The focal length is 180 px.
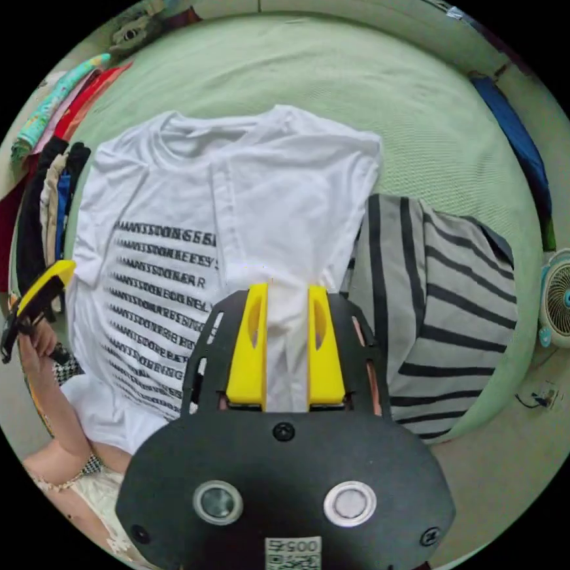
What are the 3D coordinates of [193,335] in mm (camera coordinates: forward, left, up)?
(193, 108, -57)

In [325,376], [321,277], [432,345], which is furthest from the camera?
[321,277]

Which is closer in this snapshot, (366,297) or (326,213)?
(366,297)

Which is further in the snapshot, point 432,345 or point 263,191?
point 263,191

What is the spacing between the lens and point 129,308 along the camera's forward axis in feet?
0.673

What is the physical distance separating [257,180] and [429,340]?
0.777 feet

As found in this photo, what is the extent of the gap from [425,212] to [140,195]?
35.6cm

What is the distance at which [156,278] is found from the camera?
0.200m

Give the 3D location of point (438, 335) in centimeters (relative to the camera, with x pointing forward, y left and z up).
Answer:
(11.7, -13.0, -4.2)

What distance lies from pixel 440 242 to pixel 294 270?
0.496 ft

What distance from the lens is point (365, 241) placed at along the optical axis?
0.491 feet

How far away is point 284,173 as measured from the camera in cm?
19.0

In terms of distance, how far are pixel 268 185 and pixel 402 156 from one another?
0.628ft

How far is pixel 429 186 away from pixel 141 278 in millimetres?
408

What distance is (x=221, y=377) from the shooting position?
64 millimetres

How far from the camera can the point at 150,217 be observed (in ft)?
0.652

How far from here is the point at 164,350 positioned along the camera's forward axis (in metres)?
0.195

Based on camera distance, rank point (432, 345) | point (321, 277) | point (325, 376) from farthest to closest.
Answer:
1. point (321, 277)
2. point (432, 345)
3. point (325, 376)

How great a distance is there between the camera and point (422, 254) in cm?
13.5

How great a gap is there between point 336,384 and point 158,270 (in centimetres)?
23.3

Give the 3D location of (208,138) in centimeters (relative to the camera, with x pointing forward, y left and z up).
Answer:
(19.4, 10.7, 20.2)

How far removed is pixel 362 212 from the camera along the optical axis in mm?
164

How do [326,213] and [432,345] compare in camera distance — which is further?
[326,213]
